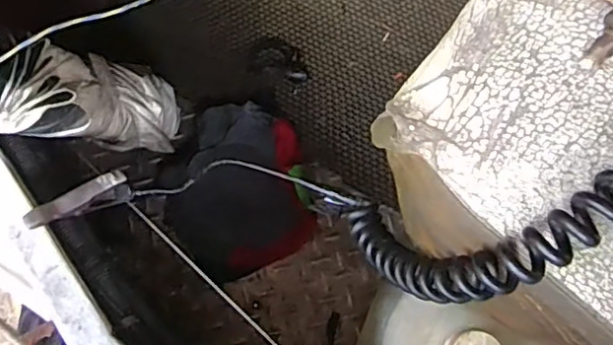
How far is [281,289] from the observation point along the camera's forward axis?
0.588 meters

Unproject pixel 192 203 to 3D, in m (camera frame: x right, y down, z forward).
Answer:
(-0.117, 0.032, 0.599)

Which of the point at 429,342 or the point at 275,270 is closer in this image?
the point at 429,342

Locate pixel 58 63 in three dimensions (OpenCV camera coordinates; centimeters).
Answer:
(-17.4, -7.7, 41.0)

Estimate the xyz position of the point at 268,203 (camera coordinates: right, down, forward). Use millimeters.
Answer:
(-39, 32, 601)

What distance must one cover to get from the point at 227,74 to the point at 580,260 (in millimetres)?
451

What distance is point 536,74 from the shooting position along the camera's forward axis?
28.0cm

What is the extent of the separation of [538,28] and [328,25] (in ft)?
1.280

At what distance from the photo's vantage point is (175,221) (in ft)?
1.955

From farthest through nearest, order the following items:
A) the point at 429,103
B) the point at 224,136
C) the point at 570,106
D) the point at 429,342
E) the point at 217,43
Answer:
the point at 217,43
the point at 224,136
the point at 429,342
the point at 429,103
the point at 570,106

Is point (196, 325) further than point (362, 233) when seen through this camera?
Yes

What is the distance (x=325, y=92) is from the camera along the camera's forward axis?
0.638 m

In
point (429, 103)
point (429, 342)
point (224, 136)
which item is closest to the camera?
point (429, 103)

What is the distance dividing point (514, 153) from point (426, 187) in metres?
0.052

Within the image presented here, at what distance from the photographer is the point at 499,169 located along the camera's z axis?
275 mm

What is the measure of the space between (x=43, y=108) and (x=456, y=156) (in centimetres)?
27.7

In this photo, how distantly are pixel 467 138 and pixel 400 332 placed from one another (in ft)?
0.602

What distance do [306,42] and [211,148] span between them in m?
0.170

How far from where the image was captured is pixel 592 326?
27.2 cm

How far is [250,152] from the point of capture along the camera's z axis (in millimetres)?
588

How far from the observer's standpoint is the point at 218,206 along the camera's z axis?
1.969 ft

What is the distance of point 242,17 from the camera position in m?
0.650

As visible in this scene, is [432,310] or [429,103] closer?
[429,103]
